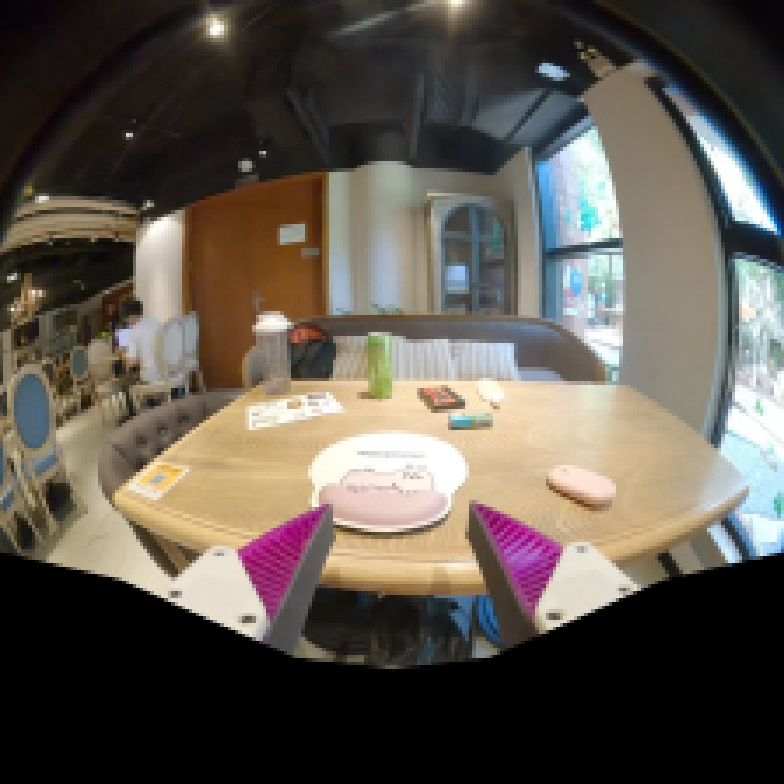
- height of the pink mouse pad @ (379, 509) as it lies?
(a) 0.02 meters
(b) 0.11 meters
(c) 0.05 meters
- (a) 0.02 meters
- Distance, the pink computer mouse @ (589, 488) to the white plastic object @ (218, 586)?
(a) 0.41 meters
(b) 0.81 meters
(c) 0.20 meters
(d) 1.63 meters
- (a) 0.41 meters
